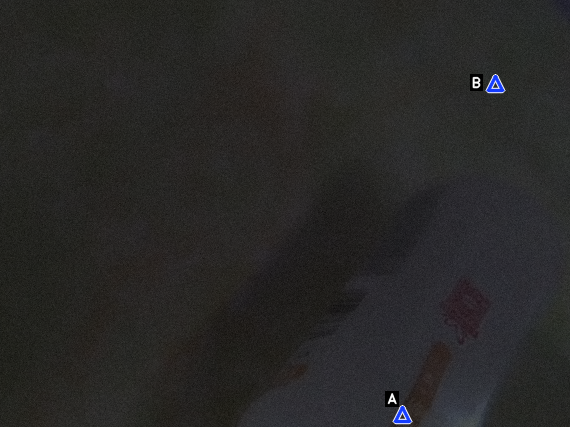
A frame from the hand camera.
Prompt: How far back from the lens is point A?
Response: Roughly 0.189 m.

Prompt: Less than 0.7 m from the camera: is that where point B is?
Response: Yes.

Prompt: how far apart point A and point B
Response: Roughly 0.289 m.

